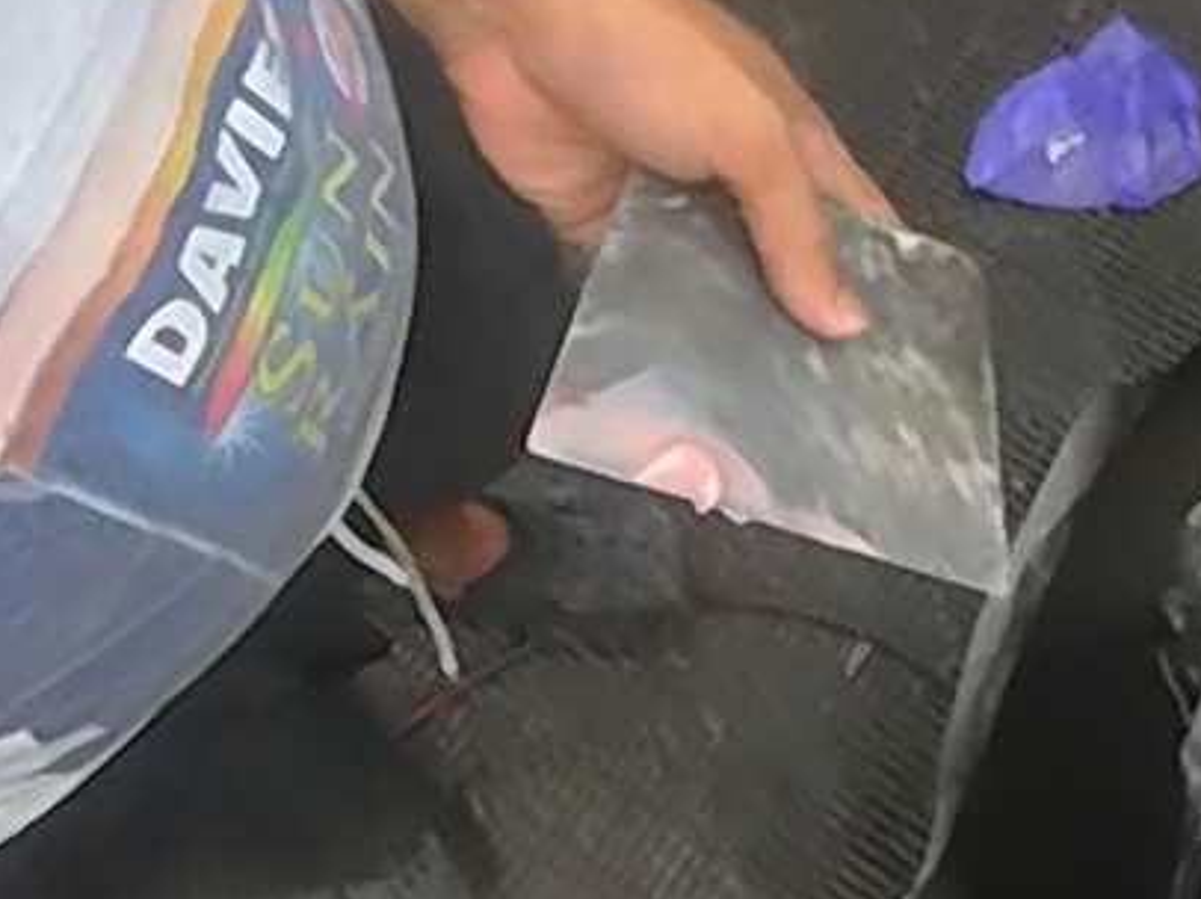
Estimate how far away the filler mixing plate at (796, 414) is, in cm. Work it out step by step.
Endpoints: (534, 417), (1006, 555)
Real size ≈ 13.5 cm
Size in the image = √((1006 - 534)² + (555 - 417)²) = 492 px
Focal length ≈ 1720 px
Distance from the camera = focal length × real size / size in the image = 1720 × 13.5 / 492 = 47.2 cm
